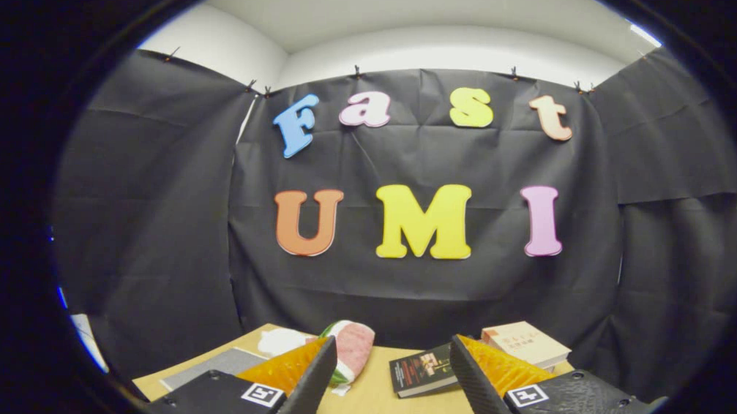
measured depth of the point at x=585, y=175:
67.0 centimeters
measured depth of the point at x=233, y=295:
99.8 centimeters
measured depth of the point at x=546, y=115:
77.0 centimeters
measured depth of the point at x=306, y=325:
87.7 centimeters
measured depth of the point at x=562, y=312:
59.6 centimeters
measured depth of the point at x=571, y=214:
67.3 centimeters
